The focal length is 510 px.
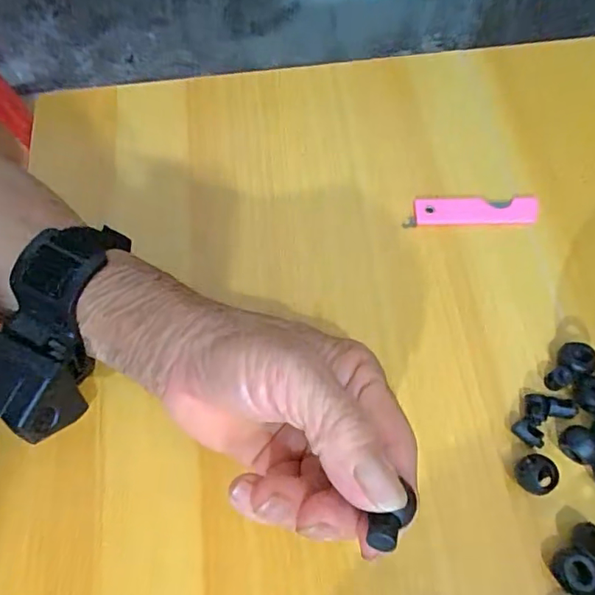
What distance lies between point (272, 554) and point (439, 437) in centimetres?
9.5

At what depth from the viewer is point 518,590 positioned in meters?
0.224

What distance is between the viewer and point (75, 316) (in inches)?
9.22

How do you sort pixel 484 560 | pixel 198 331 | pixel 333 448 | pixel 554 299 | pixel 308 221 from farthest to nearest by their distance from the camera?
pixel 308 221, pixel 554 299, pixel 484 560, pixel 198 331, pixel 333 448

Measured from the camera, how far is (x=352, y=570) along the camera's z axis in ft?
0.742

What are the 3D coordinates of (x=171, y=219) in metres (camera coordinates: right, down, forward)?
(-0.077, -0.048, 0.315)

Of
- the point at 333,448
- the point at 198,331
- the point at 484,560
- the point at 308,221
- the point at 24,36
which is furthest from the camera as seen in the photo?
the point at 24,36

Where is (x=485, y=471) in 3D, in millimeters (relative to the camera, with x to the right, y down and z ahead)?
(90, 84, 245)

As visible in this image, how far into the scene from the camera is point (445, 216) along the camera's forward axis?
30.0cm

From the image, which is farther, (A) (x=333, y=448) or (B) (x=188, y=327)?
(B) (x=188, y=327)

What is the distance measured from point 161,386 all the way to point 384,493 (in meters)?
0.105

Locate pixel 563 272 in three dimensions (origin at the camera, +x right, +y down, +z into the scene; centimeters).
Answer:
(15.0, -1.4, 28.7)

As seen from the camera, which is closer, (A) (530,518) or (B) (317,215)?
(A) (530,518)

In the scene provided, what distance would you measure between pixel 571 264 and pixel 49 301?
275mm

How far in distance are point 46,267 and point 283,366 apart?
130 mm

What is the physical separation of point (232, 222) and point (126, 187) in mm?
76

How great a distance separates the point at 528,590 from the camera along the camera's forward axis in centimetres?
22.4

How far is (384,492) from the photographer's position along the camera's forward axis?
0.162 meters

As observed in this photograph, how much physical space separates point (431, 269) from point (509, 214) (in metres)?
0.061

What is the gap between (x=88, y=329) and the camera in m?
0.235

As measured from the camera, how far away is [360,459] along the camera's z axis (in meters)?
0.167

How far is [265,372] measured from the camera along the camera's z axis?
0.592ft

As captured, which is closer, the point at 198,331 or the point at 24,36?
the point at 198,331
